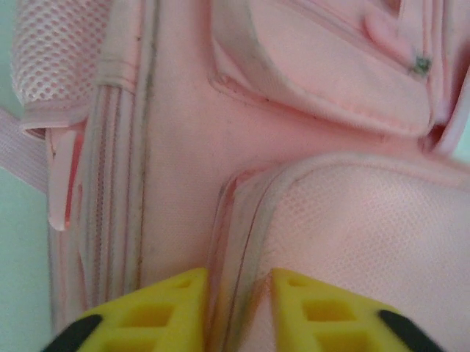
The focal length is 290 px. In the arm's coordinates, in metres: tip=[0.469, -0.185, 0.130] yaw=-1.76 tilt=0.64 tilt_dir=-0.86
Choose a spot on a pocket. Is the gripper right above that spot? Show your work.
Pocket: at (374, 226)
Where the gripper would land: (240, 282)
Offset right in the image ≈ 0.051 m
Offset up in the image ≈ 0.016 m
Image right, in the arm's axes = (cos(yaw), sin(yaw)) = (cos(-1.76), sin(-1.76)) = (-0.188, -0.982)
Image up, in the arm's axes = (-sin(yaw), cos(yaw)) = (0.982, -0.188)
Move = offset right × image right + offset up × image up = 0.051 × (-0.188, -0.982) + 0.016 × (0.982, -0.188) = (0.006, -0.053) m
Goal = tip + move = (0.469, -0.185) + (0.006, -0.053) = (0.475, -0.238) m
Distance to move = √(0.006² + (-0.053)²) = 0.053 m
Lined up (within 0.02 m)? 0.053 ≥ 0.02, so no
